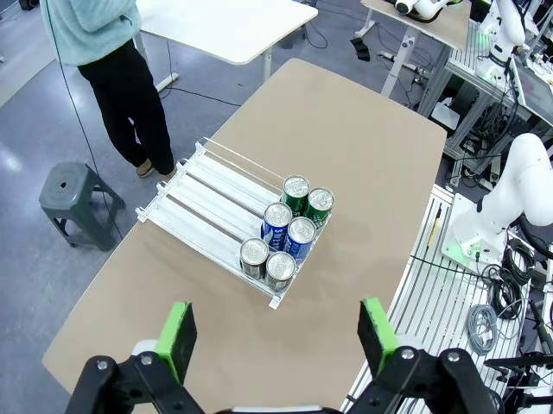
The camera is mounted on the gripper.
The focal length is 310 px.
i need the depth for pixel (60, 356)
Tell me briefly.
Approximately 0.515 m.

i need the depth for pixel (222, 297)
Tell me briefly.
Approximately 0.623 m.

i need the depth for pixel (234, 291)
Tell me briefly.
Approximately 0.632 m.

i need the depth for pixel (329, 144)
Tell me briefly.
Approximately 0.829 m.

